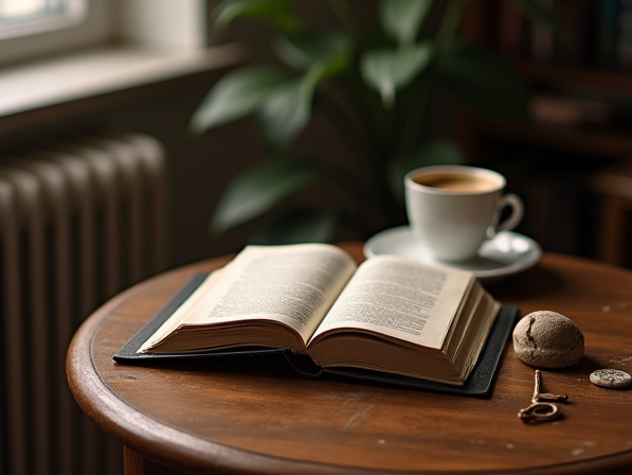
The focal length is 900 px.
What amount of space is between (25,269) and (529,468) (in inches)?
43.4

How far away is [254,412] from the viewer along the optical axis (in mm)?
760

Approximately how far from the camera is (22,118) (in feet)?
4.77

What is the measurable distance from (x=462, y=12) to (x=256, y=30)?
1.86 feet

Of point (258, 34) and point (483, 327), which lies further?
point (258, 34)

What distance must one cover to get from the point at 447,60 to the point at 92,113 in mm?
674

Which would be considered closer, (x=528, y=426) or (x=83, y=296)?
(x=528, y=426)

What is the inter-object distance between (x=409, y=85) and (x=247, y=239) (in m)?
0.68

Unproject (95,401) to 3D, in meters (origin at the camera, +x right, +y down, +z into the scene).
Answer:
(-0.19, 0.14, 0.79)

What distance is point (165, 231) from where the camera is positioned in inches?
68.0

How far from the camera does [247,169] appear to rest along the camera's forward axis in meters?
2.12

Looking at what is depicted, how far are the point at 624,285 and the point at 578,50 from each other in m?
1.24

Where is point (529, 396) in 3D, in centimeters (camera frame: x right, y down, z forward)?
(19, 14, 79)

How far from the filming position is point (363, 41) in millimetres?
2289

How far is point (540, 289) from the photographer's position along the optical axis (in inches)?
41.2

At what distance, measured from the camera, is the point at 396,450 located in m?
0.70

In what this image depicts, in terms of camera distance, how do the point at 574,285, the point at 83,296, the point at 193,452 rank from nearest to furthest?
the point at 193,452, the point at 574,285, the point at 83,296

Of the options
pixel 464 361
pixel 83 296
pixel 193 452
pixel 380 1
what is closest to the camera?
pixel 193 452

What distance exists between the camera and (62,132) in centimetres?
168

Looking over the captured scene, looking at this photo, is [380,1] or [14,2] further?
[380,1]

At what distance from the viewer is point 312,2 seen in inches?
84.8

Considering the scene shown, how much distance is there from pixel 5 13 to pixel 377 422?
133cm

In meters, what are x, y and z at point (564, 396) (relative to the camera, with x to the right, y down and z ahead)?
(0.22, 0.14, 0.78)
